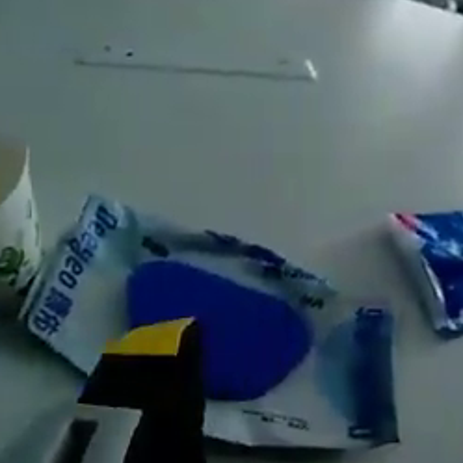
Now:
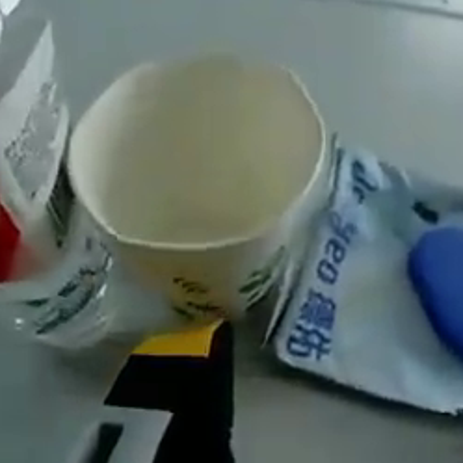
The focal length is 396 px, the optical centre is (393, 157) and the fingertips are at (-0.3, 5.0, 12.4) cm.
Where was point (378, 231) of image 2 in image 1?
[110, 257]
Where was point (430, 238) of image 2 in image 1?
[150, 267]
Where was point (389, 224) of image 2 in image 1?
[121, 253]
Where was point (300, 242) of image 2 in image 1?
[49, 256]
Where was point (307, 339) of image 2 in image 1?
[47, 320]
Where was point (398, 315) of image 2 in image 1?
[111, 320]
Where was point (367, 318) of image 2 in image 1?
[90, 317]
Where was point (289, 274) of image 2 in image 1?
[40, 275]
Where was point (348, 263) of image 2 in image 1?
[85, 276]
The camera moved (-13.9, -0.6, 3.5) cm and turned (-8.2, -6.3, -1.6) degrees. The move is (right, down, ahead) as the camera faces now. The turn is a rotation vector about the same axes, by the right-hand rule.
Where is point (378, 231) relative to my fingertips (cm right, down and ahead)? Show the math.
In image 1: (110, 257)
Lens distortion: too large to triangulate
Depth by eye: about 17.3 cm
Right of the camera = (x - centre x) * depth / focal length = (378 - 393) * 17.3 / 396 = -0.7 cm
Down from the camera = (y - centre y) * depth / focal length = (231 - 157) * 17.3 / 396 = 3.2 cm
Offset = (right, down, depth) - fingertips = (-0.7, 3.2, 17.3) - (-0.3, 5.0, 12.4) = (-0.4, -1.8, 4.9) cm
Between the fingers? no
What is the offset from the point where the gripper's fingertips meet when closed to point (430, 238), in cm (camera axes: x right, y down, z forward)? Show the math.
In image 1: (150, 267)
Lens distortion: too large to triangulate
Depth by eye: about 18.2 cm
Right of the camera = (x - centre x) * depth / focal length = (430 - 393) * 18.2 / 396 = 1.7 cm
Down from the camera = (y - centre y) * depth / focal length = (238 - 157) * 18.2 / 396 = 3.7 cm
Offset = (right, down, depth) - fingertips = (1.7, 3.7, 18.2) - (-0.3, 5.0, 12.4) = (2.0, -1.3, 5.8) cm
Between the fingers? no
